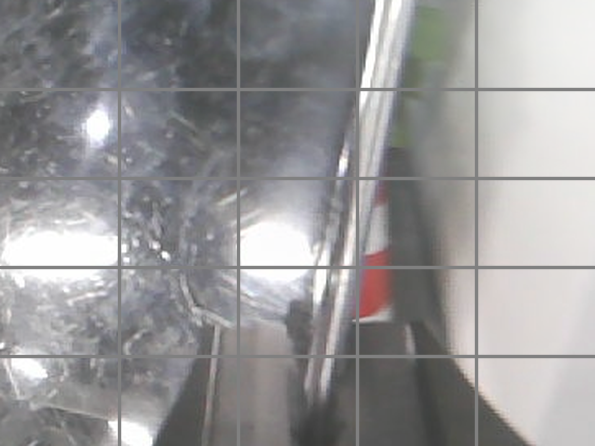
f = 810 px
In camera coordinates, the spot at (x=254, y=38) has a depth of 15.7 cm.
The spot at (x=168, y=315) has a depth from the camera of 16.3 cm.
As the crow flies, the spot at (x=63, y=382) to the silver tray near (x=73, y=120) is 5.4 cm.
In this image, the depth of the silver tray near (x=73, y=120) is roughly 16.7 cm.
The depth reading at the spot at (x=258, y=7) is 15.7 cm.
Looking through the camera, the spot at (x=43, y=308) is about 16.8 cm away.
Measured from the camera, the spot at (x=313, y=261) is 15.2 cm away.
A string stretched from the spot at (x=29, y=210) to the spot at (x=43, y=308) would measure 2.0 cm.
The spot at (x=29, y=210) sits 16.9 cm from the camera.
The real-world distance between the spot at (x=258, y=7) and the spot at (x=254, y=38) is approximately 0.6 cm.
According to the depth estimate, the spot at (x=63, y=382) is 16.9 cm from the camera.
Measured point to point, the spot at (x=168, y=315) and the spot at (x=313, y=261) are 3.3 cm apart.
